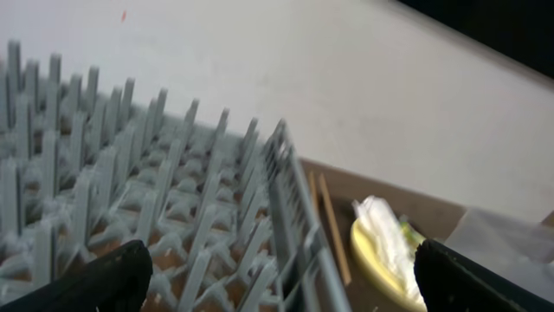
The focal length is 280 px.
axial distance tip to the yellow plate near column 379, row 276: 21 cm
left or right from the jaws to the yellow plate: right
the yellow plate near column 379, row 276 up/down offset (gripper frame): 26 cm down
